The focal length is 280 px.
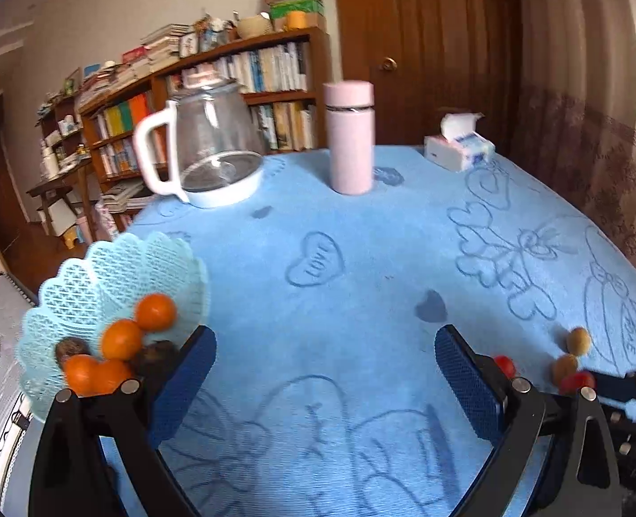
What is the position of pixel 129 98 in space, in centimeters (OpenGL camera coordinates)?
(-111.1, 92.4, -111.6)

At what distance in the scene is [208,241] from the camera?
320mm

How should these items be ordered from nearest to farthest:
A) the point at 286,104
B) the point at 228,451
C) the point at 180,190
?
the point at 228,451 < the point at 180,190 < the point at 286,104

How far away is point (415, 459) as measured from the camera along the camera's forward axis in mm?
129

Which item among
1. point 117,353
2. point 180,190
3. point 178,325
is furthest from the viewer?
point 180,190

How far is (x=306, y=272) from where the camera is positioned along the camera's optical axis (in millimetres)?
271

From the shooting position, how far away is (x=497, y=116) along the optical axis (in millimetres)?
924

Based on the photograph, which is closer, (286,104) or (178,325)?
(178,325)

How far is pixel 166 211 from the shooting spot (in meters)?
0.388

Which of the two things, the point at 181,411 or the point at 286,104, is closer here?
the point at 181,411

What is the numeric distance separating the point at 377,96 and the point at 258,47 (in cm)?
55.9

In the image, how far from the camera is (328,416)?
16.2cm

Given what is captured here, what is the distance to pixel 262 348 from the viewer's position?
0.207 meters

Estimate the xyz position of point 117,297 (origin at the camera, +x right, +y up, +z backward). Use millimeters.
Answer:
(-216, -44, -236)

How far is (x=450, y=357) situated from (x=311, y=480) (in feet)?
0.374

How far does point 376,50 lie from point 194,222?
108.6 cm

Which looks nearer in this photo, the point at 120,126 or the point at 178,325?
the point at 178,325

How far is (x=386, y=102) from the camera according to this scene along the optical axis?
1.047 metres

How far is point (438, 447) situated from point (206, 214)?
1.259 ft

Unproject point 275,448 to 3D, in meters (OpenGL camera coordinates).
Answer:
(-0.028, -0.122, -0.144)

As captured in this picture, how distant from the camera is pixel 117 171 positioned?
141.2 cm

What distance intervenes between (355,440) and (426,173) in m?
0.421

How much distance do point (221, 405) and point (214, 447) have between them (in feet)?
0.112
